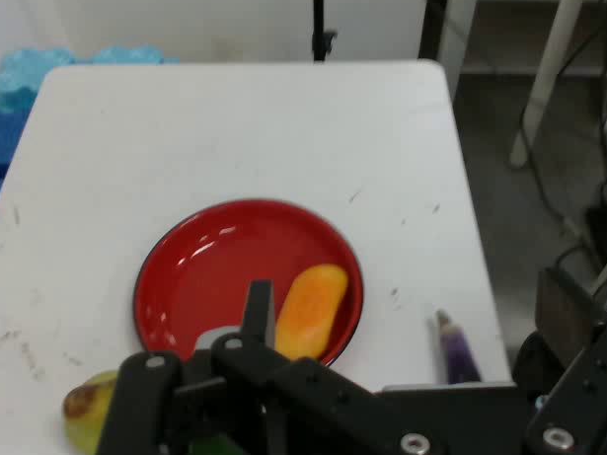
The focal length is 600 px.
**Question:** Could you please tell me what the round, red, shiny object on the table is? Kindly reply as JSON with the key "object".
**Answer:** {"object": "plate"}

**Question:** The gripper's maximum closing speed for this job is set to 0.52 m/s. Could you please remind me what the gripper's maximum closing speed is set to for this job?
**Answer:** The gripper's maximum closing speed is set to 0.52 m/s.

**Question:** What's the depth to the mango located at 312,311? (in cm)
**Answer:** 59.8 centimeters

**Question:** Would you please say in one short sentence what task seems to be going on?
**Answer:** The robot gripper seems to be picking up or placing food-like items around a red plate on a table.

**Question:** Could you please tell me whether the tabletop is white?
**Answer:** Yes, the tabletop is white.

